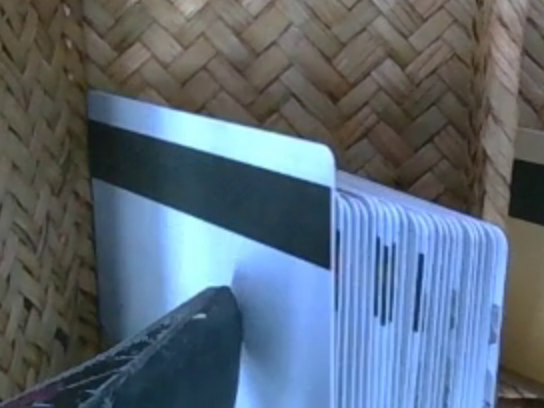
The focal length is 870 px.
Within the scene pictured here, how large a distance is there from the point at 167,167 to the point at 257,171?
2.6 cm

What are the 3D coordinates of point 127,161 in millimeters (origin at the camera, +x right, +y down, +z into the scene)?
(-27, -8, 177)

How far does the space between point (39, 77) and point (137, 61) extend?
0.024 m

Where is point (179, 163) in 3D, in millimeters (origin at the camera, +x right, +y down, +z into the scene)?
(-16, -8, 163)

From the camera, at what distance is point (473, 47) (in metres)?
0.174

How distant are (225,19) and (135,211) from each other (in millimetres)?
44

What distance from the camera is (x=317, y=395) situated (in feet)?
0.450

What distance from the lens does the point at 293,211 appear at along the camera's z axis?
0.454 ft

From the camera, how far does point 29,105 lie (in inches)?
6.68

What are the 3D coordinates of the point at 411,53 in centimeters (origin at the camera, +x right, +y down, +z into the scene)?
(3.0, -3.2, 18.1)

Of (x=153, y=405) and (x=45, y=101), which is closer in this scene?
(x=153, y=405)

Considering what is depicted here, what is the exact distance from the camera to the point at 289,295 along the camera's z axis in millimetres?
140

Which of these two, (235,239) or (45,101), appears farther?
(45,101)

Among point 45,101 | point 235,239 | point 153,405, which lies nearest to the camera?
point 153,405

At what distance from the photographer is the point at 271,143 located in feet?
0.469

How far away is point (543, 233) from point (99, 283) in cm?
9.2

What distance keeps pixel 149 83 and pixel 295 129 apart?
0.106ft

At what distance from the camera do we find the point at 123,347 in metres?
0.118

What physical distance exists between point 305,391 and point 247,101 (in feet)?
0.237

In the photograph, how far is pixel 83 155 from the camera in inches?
7.38

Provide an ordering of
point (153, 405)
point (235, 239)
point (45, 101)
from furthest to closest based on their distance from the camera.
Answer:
1. point (45, 101)
2. point (235, 239)
3. point (153, 405)

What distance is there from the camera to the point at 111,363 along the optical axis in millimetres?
111
